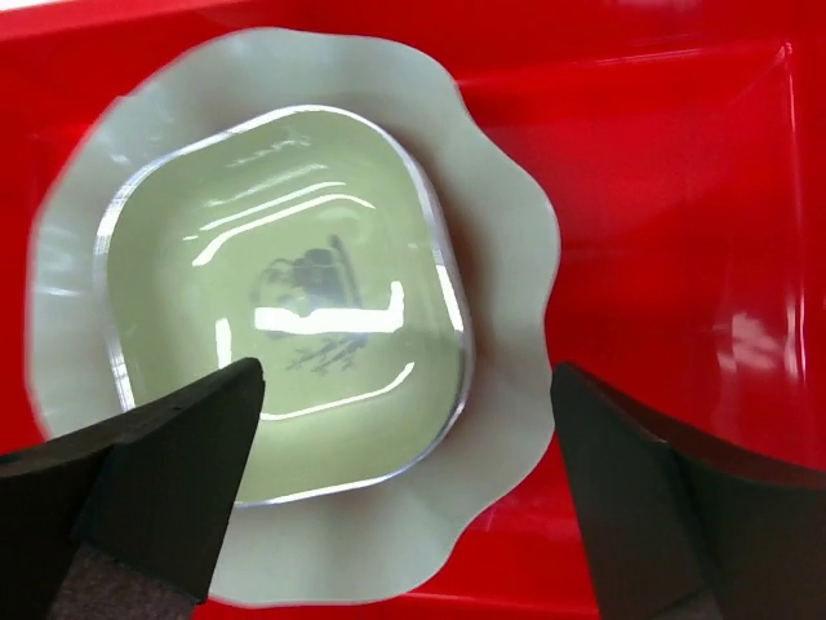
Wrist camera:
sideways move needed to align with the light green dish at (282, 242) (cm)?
5.9 left

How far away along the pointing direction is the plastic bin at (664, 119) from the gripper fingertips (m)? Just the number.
0.130

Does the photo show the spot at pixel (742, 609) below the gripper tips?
yes

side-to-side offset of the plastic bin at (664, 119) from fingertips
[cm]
11.3 right

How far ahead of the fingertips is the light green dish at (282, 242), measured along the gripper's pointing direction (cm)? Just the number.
8.7

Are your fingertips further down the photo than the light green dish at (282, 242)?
yes

